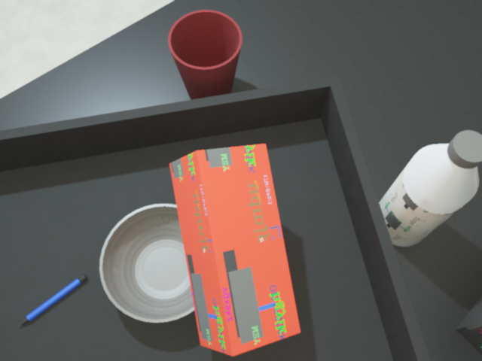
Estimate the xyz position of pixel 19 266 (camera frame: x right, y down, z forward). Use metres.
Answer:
(-0.250, 0.098, 0.557)

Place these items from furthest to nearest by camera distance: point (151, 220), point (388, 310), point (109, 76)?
point (109, 76)
point (151, 220)
point (388, 310)

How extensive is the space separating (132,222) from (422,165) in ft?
1.01

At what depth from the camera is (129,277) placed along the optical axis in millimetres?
544

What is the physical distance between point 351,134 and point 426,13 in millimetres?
291

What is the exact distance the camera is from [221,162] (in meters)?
0.46

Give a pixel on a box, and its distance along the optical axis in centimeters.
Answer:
[234, 248], 44.9 centimeters

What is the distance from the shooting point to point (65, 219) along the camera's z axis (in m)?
0.58

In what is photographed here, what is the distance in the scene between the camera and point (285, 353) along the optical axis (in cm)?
52.2

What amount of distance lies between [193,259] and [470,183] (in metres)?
0.27

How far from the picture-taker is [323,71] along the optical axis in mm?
669

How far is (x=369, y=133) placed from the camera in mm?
631

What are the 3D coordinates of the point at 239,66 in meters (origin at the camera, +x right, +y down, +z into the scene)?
(-0.002, -0.156, 0.671)

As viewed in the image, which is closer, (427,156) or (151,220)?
(427,156)

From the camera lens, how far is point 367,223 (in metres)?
0.53

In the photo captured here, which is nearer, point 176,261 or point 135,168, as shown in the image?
point 176,261

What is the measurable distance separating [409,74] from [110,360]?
0.52 meters

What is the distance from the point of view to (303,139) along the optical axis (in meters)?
0.62

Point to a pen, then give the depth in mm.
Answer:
(54, 299), 535 mm
